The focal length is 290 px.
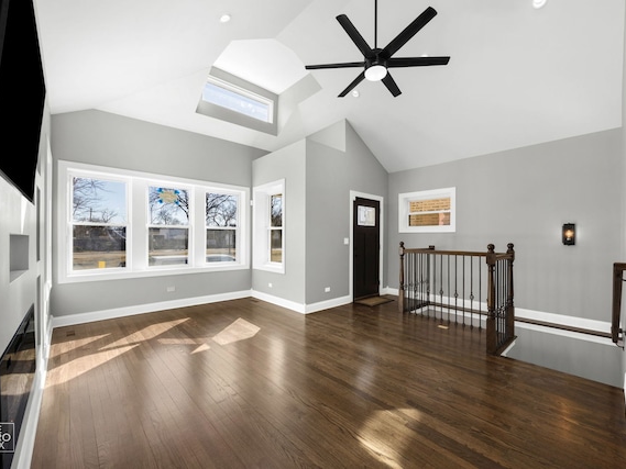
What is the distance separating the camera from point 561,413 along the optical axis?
2.14m

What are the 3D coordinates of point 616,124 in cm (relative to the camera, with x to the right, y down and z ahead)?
(419, -152, 386)

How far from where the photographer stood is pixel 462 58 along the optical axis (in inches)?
153

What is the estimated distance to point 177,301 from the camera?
5.15 metres

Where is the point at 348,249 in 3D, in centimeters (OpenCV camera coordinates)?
(71, 30, 569)

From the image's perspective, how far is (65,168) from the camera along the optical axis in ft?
13.7

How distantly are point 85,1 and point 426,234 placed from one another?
5.81m

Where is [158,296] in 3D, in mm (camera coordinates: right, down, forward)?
(-2621, 1050, 4981)

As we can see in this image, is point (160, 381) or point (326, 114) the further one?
point (326, 114)

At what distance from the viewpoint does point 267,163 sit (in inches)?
228

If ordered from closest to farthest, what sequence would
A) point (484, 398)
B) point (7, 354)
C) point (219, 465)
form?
point (7, 354) < point (219, 465) < point (484, 398)

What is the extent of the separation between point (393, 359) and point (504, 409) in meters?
1.10

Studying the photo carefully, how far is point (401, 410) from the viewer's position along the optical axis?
2.22 m

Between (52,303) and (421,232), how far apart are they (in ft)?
20.8

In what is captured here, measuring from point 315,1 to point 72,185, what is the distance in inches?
168

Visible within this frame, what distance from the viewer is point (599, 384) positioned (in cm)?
254

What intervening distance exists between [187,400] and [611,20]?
5.61 meters

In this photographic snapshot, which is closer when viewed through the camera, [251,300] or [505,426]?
[505,426]

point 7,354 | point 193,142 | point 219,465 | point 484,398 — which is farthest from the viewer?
point 193,142

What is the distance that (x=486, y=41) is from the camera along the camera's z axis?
3589mm

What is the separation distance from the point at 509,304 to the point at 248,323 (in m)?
3.74

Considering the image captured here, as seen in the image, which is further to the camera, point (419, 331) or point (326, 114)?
point (326, 114)

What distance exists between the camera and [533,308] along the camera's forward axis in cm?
459
